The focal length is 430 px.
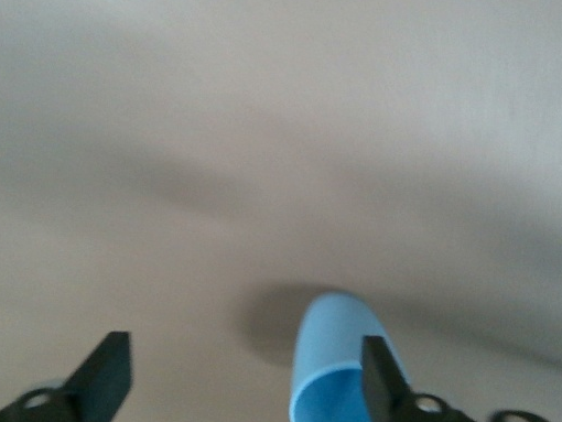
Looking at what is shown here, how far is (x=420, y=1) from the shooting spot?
28.2cm

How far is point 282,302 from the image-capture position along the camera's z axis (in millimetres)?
356

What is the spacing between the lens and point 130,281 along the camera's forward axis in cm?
35.3

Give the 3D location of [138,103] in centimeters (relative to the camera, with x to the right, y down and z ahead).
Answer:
(-10.4, -7.9, 30.7)

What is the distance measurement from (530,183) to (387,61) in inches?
5.61

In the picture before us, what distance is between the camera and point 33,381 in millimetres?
387

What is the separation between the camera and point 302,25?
0.288 meters

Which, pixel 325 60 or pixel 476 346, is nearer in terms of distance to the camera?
pixel 325 60

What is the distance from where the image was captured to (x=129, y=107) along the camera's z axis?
12.13 inches

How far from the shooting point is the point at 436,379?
1.230ft

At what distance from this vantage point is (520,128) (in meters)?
0.307

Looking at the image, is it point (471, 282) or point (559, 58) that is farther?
point (471, 282)

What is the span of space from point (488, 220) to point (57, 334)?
0.371 meters

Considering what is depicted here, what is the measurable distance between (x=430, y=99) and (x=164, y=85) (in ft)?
0.623

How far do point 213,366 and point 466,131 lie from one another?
283 millimetres

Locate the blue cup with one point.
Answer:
(331, 374)

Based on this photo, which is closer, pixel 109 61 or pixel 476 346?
pixel 109 61

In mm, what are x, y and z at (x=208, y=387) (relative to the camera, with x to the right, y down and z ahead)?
(-65, 158, 384)
